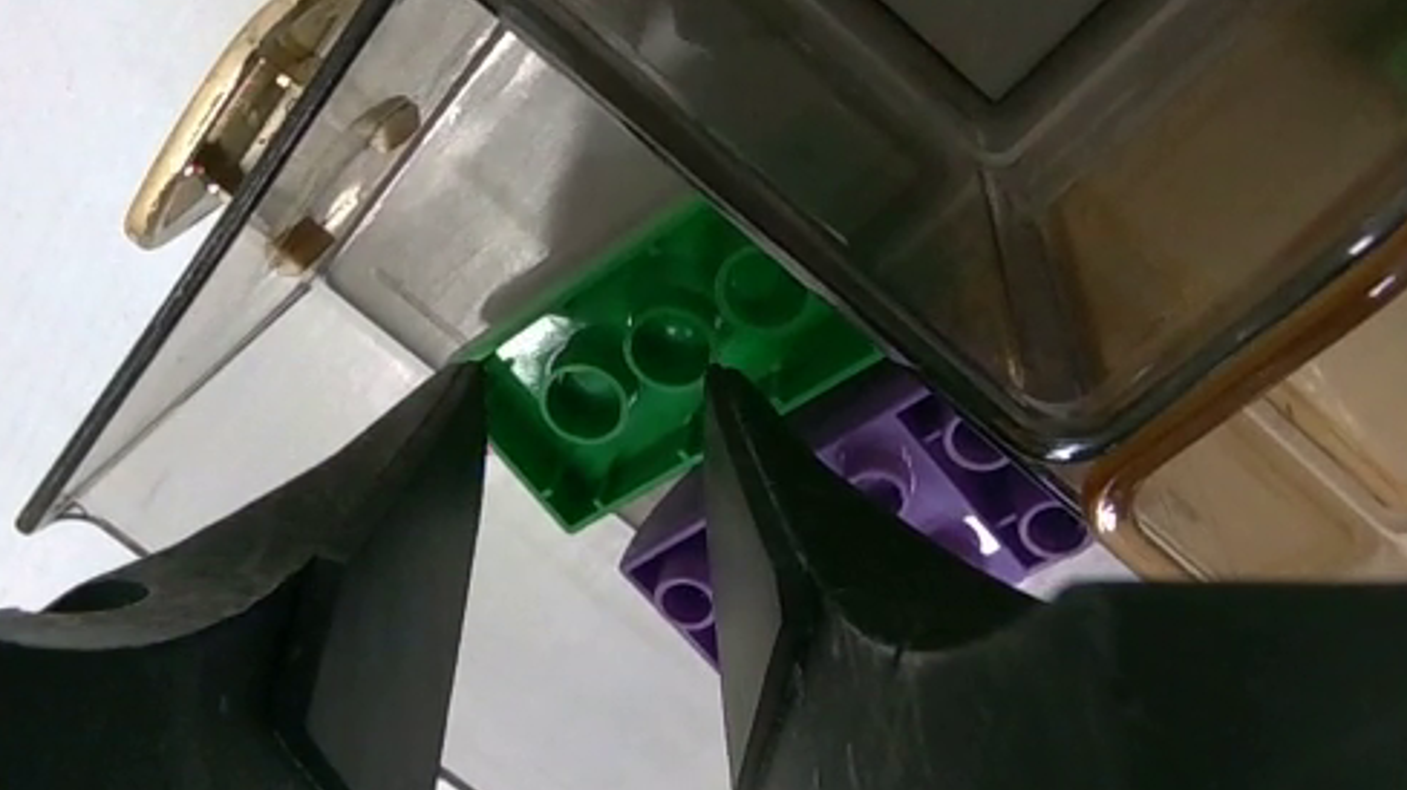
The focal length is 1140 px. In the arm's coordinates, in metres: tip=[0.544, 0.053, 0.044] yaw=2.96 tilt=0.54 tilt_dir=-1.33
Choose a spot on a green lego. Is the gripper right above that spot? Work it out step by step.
Green lego: at (653, 347)
Spot straight below the gripper: (596, 386)
Offset right in the picture: about 0.007 m
Offset up in the picture: about 0.005 m
Picture right, in the arm's axes = (cos(yaw), sin(yaw)) = (cos(2.96), sin(2.96)) = (-0.984, 0.181)
Picture up, in the arm's axes = (-sin(yaw), cos(yaw)) = (-0.181, -0.984)
Move = offset right * picture right + offset up * picture up = 0.007 * (-0.984, 0.181) + 0.005 * (-0.181, -0.984) = (-0.008, -0.004) m
Goal = tip + move = (0.544, 0.053) + (-0.008, -0.004) = (0.536, 0.049) m
Length of the move = sqrt((-0.008)^2 + (-0.004)^2) = 0.009 m
Lined up (within 0.02 m)? 0.009 < 0.02, so yes
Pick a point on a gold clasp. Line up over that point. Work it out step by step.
Gold clasp: at (234, 102)
Spot straight below the gripper: (596, 386)
Offset right in the picture: about -0.031 m
Offset up in the picture: about 0.043 m
Picture right, in the arm's axes = (cos(yaw), sin(yaw)) = (cos(2.96), sin(2.96)) = (-0.984, 0.181)
Picture up, in the arm's axes = (-sin(yaw), cos(yaw)) = (-0.181, -0.984)
Move = offset right * picture right + offset up * picture up = -0.031 * (-0.984, 0.181) + 0.043 * (-0.181, -0.984) = (0.023, -0.048) m
Goal = tip + move = (0.544, 0.053) + (0.023, -0.048) = (0.567, 0.005) m
Length of the move = sqrt(0.023^2 + (-0.048)^2) = 0.053 m
Lined up already (within 0.02 m)? 0.053 >= 0.02, so no
